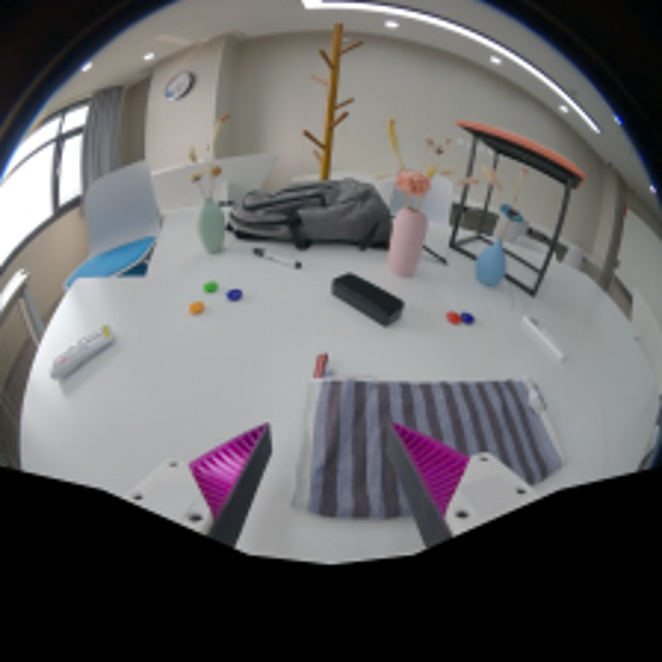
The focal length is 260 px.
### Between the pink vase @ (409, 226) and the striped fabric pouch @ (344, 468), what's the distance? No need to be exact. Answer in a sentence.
The Euclidean distance from the pink vase @ (409, 226) to the striped fabric pouch @ (344, 468) measures 18 inches.

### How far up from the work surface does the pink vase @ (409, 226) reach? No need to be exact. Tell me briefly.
As it sits, the pink vase @ (409, 226) is 6 inches tall.

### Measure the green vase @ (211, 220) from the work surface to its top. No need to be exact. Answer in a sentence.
In this pose, the height of the green vase @ (211, 220) is 5 inches.

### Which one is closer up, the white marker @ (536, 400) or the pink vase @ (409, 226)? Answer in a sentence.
Between the white marker @ (536, 400) and the pink vase @ (409, 226), the one closer to the camera is the white marker.

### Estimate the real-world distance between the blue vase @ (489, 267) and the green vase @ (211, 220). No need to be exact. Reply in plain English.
Straight-line distance, the blue vase @ (489, 267) to the green vase @ (211, 220): 28 inches.

